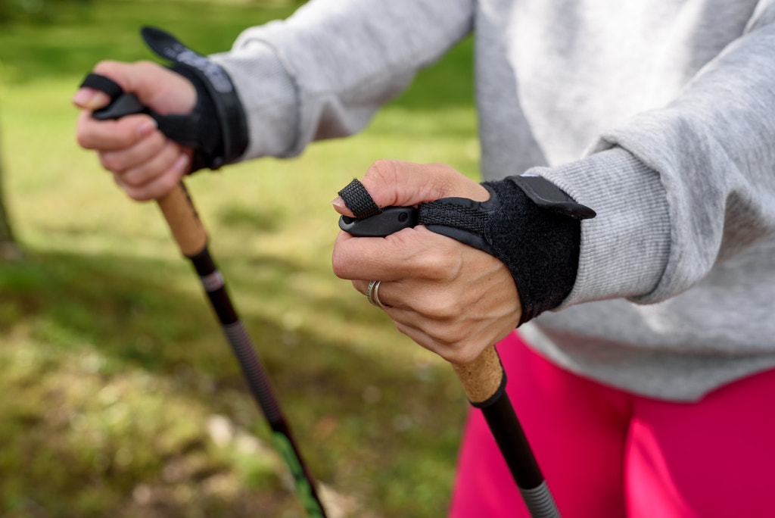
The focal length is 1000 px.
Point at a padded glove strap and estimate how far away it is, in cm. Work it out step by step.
Location: (495, 232)
Edge pixels: (342, 197), (579, 251)
Size in pixels = sqrt((579 - 342)^2 + (251 - 197)^2) = 243 px
True size ≈ 11.5 cm
Distance from the camera = focal length * true size / size in pixels = 1000 * 11.5 / 243 = 47.3 cm
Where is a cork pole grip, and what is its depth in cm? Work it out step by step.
Location: (184, 221)
Edge pixels: (171, 191), (196, 254)
Size in pixels = sqrt((196 - 171)^2 + (254 - 191)^2) = 68 px
True size ≈ 4.7 cm
Distance from the camera = focal length * true size / size in pixels = 1000 * 4.7 / 68 = 69.1 cm
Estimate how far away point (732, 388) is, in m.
0.596
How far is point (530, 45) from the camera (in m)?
0.653
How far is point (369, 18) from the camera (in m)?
0.702
